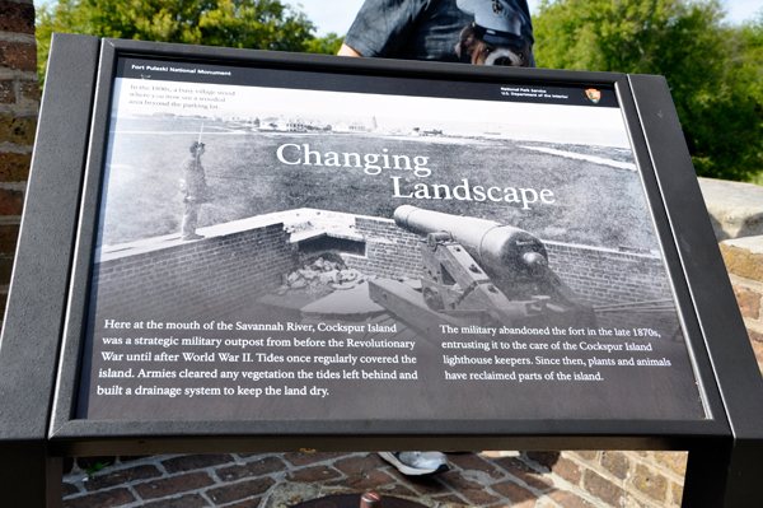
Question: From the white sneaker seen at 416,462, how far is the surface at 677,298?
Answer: Estimated: 1.12m.

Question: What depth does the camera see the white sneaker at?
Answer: 2.13m from the camera.

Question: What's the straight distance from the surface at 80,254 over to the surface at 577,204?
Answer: Just about 0.72m.

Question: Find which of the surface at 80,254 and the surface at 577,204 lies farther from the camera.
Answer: The surface at 577,204 is deeper.

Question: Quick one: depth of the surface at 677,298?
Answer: Around 1.18m.

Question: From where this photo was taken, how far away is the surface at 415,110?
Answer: The depth is 1.26m.

